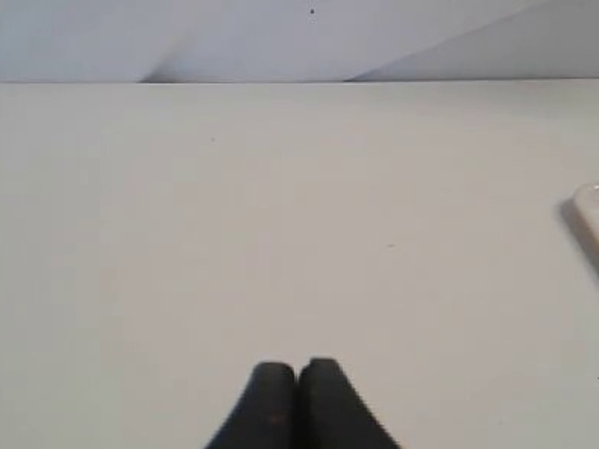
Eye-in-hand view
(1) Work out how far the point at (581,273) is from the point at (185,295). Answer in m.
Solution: I get 0.223 m.
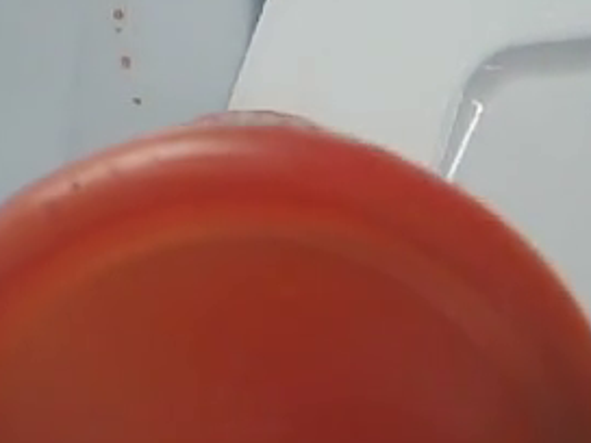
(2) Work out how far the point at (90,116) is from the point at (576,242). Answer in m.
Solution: I get 0.303 m.
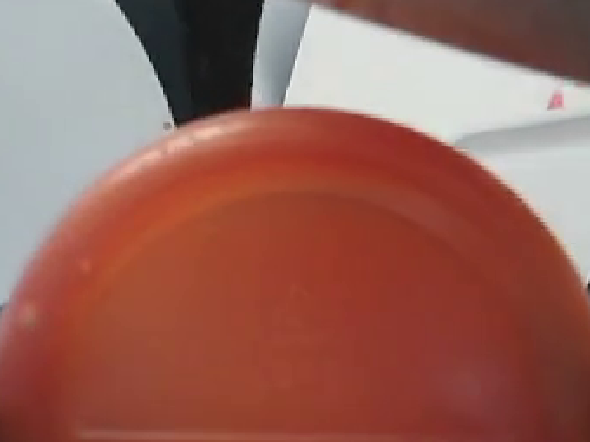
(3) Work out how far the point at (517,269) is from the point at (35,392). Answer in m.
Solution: I get 0.050 m.
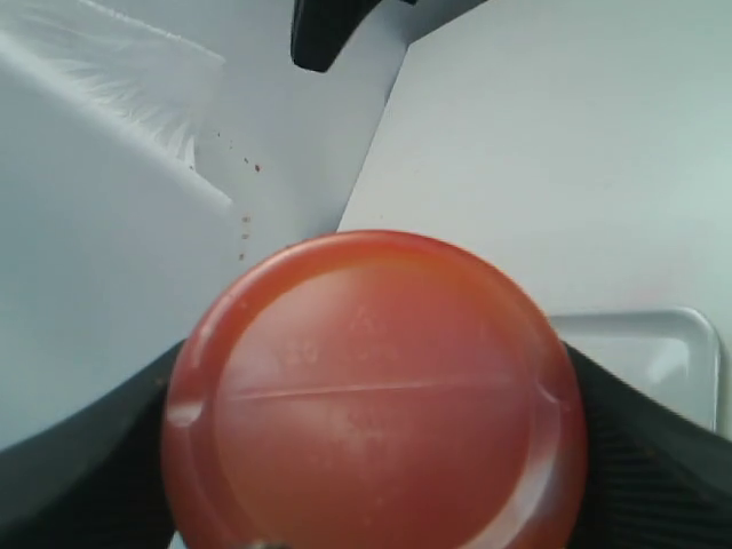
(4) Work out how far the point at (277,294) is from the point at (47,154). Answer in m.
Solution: I get 0.514 m.
